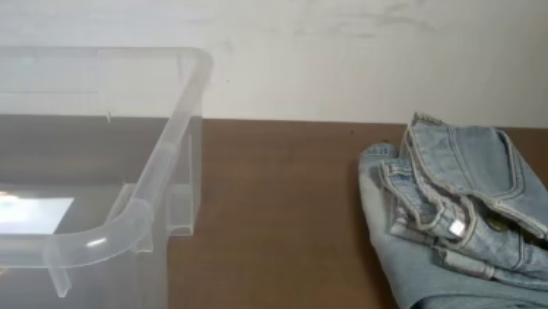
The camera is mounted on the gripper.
(1) what depth is the point at (260, 69) at
Tell me briefly.
Solution: 61.2 centimetres.
(2) Any idea how far the point at (417, 150) is from the point at (260, 69)? Tell me briefly.
Solution: Estimated: 25.5 centimetres.
(3) Is the point at (417, 150) farther from the camera than the point at (379, 16), or is it the other way around? Tell me briefly.
Solution: The point at (379, 16), by depth.
(4) Say the depth of the point at (506, 123). Tell me briefly.
Solution: It's about 63.3 centimetres away.
(5) I need the actual distance from the point at (506, 123) to the point at (390, 160), not the on-screen one. Tell me briefly.
Solution: Best guess: 28.7 centimetres.
(6) Tell me the distance from the camera to the point at (285, 41). Tell me briefly.
Solution: The camera is 59.5 centimetres from the point at (285, 41).
